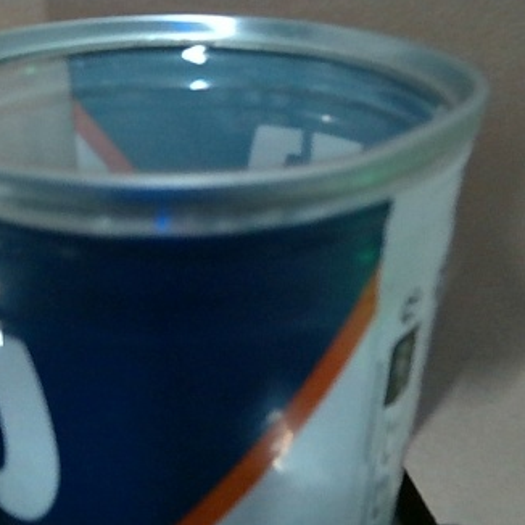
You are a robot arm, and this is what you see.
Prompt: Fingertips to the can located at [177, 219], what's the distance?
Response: ~4.2 inches.

